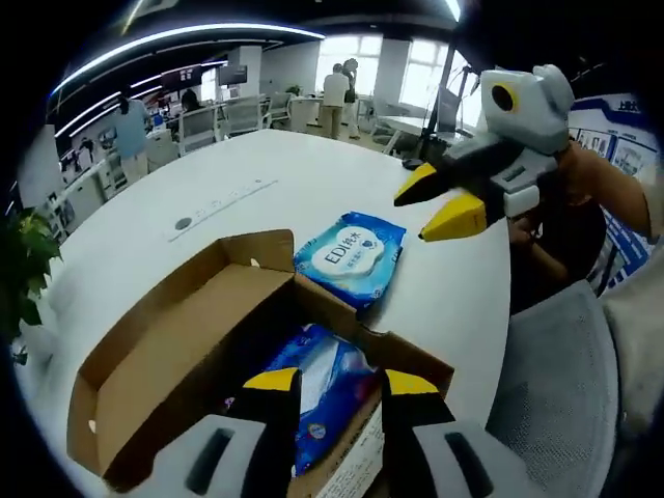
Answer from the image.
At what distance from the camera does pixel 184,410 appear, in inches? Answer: about 4.4 in
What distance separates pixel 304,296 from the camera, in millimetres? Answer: about 185 mm
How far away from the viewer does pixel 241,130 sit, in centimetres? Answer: about 214.3 cm
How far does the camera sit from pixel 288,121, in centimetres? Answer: about 293.0 cm
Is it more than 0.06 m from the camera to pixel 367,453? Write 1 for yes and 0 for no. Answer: 1
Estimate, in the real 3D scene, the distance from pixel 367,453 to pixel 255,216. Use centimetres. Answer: about 39.8 cm
